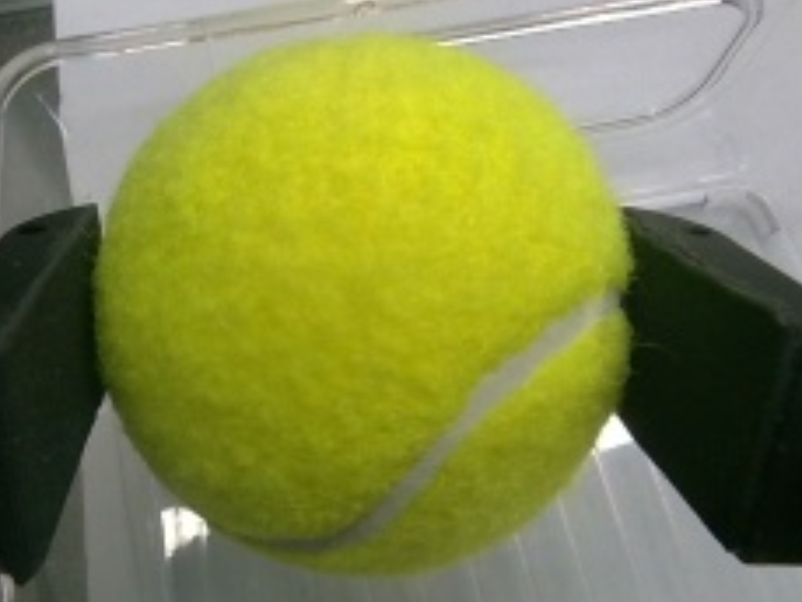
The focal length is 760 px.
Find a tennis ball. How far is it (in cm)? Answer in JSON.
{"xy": [362, 257], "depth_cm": 8.1}
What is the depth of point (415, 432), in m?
0.083
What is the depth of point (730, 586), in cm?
14.5
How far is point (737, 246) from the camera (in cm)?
9.3
